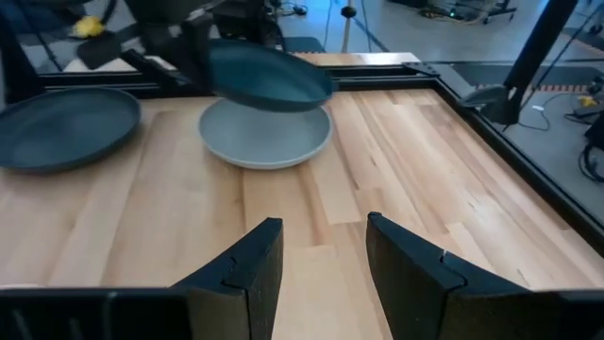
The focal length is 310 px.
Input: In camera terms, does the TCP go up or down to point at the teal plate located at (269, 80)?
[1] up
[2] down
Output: 1
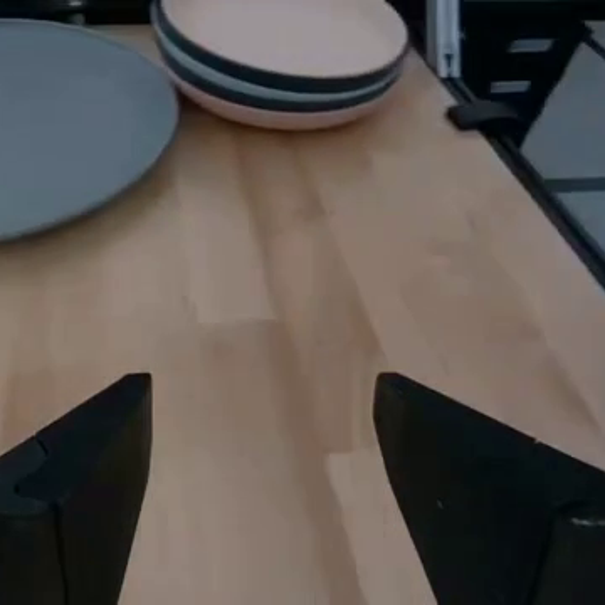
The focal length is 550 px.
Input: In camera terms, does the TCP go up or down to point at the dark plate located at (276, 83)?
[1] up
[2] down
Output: 1
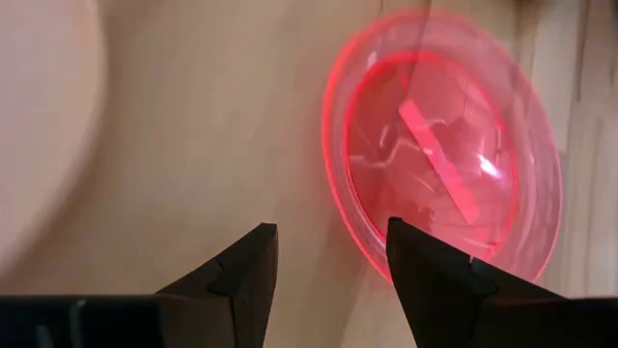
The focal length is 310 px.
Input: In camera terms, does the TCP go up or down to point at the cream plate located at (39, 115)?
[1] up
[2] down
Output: 1
